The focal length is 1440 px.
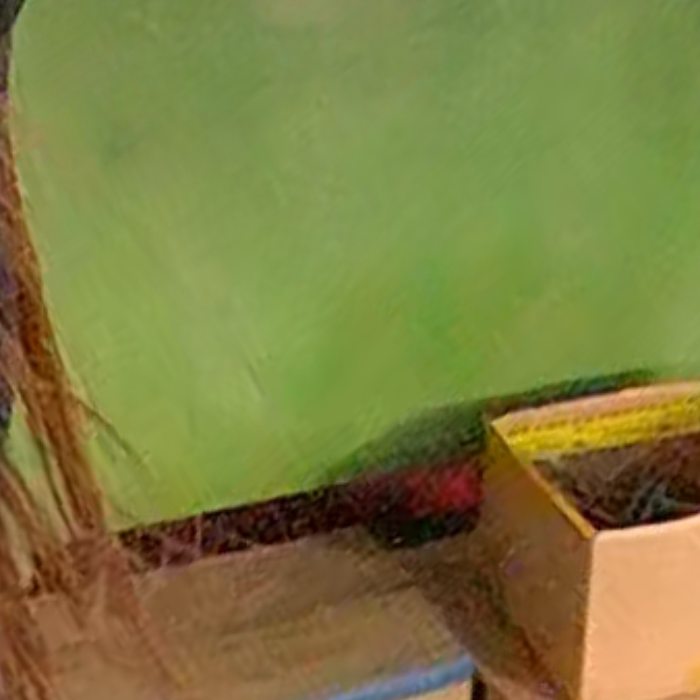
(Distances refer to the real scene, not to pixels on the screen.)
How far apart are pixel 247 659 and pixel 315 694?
91mm

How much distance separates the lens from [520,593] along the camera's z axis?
1390 millimetres

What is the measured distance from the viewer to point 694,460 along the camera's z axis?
1.62 m

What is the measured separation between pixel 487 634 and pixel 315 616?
21.0 centimetres

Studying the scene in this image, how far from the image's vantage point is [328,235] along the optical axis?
4.945 feet

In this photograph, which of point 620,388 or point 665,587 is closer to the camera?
point 665,587

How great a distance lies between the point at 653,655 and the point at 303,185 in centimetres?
61.9

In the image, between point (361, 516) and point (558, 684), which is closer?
point (558, 684)

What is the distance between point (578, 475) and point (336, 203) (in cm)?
48.6

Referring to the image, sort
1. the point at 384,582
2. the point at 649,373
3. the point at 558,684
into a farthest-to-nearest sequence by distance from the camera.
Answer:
the point at 649,373, the point at 384,582, the point at 558,684

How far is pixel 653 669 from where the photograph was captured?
4.939ft

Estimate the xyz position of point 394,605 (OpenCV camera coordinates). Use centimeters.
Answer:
(4.5, 25.7, 145.8)

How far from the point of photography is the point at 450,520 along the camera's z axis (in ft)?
4.88

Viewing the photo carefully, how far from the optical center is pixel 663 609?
59.53 inches

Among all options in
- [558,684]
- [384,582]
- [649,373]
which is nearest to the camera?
[558,684]

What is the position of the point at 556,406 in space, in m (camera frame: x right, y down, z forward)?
(0.261, 0.072, 1.816)

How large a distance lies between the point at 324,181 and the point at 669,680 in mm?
634

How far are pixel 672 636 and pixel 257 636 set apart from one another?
0.44 metres

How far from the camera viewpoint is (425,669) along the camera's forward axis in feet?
4.68

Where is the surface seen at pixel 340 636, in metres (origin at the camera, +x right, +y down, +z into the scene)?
(-0.009, 0.297, 1.502)

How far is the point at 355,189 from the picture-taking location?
4.897ft

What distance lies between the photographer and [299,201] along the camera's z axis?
1.49m
